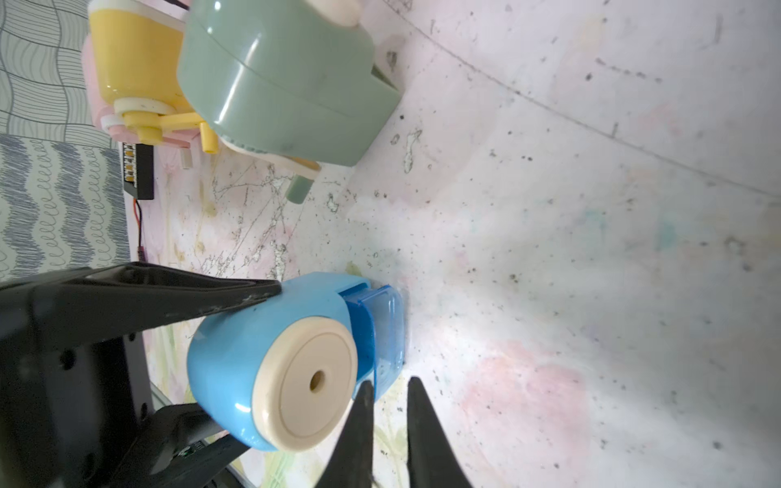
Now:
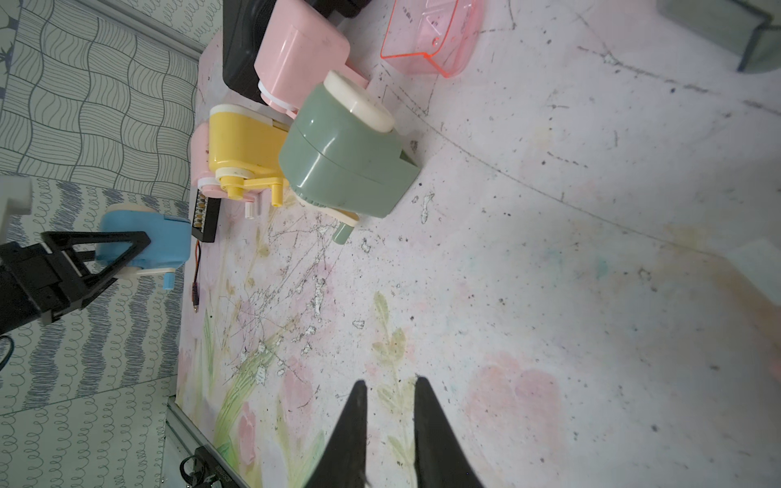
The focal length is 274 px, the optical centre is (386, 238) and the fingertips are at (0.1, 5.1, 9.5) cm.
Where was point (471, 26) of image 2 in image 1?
out of view
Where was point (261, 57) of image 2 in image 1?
out of view
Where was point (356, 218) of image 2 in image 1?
[316, 168]
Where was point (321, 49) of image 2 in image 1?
out of view
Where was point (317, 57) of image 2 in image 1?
out of view
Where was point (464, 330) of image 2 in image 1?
[461, 311]
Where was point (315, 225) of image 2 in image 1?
[268, 176]
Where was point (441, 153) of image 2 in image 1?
[431, 69]
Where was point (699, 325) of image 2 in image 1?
out of view
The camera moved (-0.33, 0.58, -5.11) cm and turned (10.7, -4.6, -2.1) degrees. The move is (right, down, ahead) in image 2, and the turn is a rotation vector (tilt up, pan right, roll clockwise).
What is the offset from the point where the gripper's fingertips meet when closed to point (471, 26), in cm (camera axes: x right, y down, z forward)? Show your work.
Same point in image 1: out of view, so can't triangulate
Depth by eye ~ 19.2 cm
Right of the camera ~ 6.0 cm
Down from the camera ~ -13.9 cm
Offset = (right, down, depth) - fingertips = (6.0, -13.9, 19.2) - (0.1, 5.1, 9.5) = (5.9, -19.0, 9.7) cm
Between the fingers? no
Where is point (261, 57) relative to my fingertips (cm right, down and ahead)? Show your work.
Same point in image 1: out of view, so can't triangulate
Depth by eye ~ 22.7 cm
Right of the camera ~ -10.4 cm
Down from the camera ~ -14.1 cm
Offset = (right, down, depth) - fingertips = (-10.4, -14.1, 22.7) - (0.1, 5.1, 9.5) = (-10.5, -19.2, 13.2) cm
Between the fingers? no
